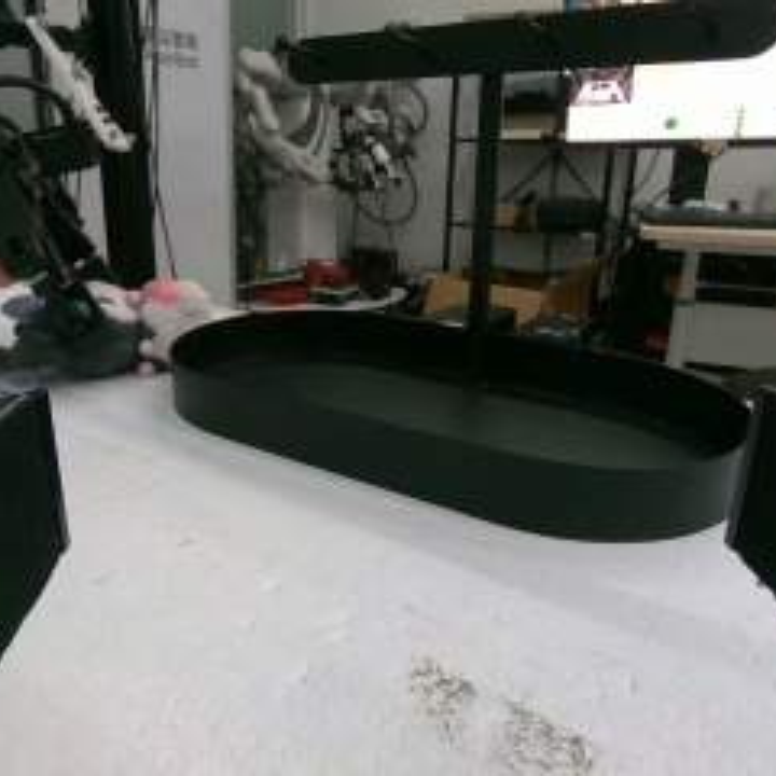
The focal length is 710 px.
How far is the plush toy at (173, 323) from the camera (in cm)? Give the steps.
Actual size ≈ 4.2 cm
Edge pixels: (144, 328), (208, 319)
Size in the image = √((208 − 144)² + (328 − 319)²) = 65 px
Depth = focal length × actual size ÷ size in the image = 710 × 4.2 ÷ 65 = 45.9 cm
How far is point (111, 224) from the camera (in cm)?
155.4
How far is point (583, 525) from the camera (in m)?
0.25
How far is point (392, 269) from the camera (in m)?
3.55
